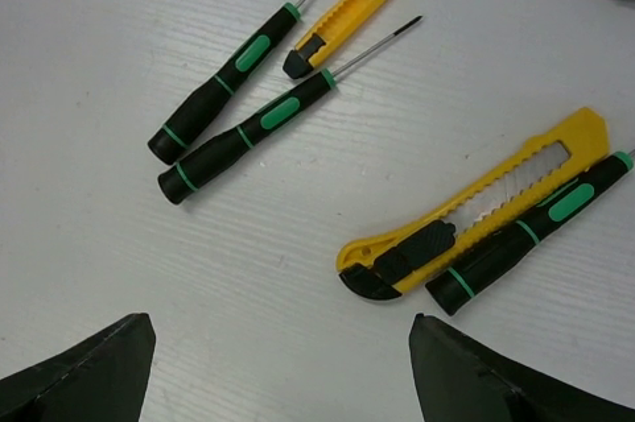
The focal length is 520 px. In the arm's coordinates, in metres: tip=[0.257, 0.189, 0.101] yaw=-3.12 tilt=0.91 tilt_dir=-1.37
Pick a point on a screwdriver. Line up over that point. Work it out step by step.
Screwdriver: pixel (534, 234)
Where the gripper would land: (331, 305)
Offset right in the picture: about 0.086 m
Offset up in the picture: about 0.031 m
Picture right, in the arm's axes = (cos(yaw), sin(yaw)) = (cos(-3.12), sin(-3.12)) = (-1.000, -0.022)
Picture up, in the arm's axes = (-sin(yaw), cos(yaw)) = (0.022, -1.000)
Move = offset right * picture right + offset up * picture up = 0.086 * (-1.000, -0.022) + 0.031 * (0.022, -1.000) = (-0.085, -0.033) m
Target = tip + move = (0.257, 0.189) + (-0.085, -0.033) = (0.172, 0.156) m
Length of the move = sqrt((-0.085)^2 + (-0.033)^2) = 0.091 m
Lined up to begin with (within 0.02 m)? 0.091 >= 0.02, so no
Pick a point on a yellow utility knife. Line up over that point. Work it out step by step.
Yellow utility knife: pixel (481, 210)
Where the gripper would land: (331, 305)
Offset right in the picture: about 0.067 m
Offset up in the picture: about 0.043 m
Picture right, in the arm's axes = (cos(yaw), sin(yaw)) = (cos(-3.12), sin(-3.12)) = (-1.000, -0.022)
Picture up, in the arm's axes = (-sin(yaw), cos(yaw)) = (0.022, -1.000)
Move = offset right * picture right + offset up * picture up = 0.067 * (-1.000, -0.022) + 0.043 * (0.022, -1.000) = (-0.066, -0.044) m
Target = tip + move = (0.257, 0.189) + (-0.066, -0.044) = (0.191, 0.145) m
Length of the move = sqrt((-0.066)^2 + (-0.044)^2) = 0.079 m
Lined up to begin with (within 0.02 m)? 0.079 >= 0.02, so no
